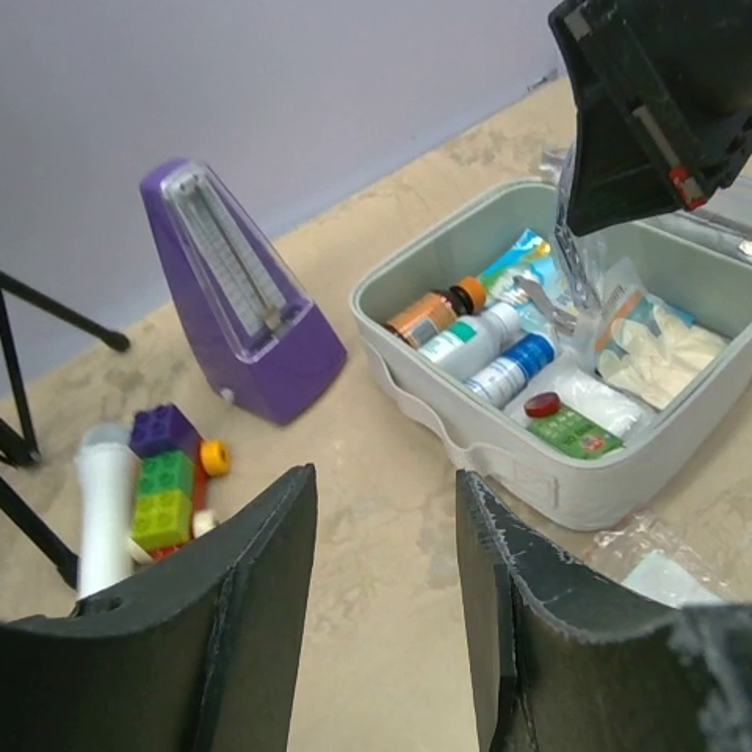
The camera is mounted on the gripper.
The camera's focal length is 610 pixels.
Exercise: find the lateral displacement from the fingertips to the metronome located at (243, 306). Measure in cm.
left by 12.0
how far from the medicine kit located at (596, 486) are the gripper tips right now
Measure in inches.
9.5
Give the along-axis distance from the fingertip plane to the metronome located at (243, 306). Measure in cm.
26.6
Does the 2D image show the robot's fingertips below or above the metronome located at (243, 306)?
below
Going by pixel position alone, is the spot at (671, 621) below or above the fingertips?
below
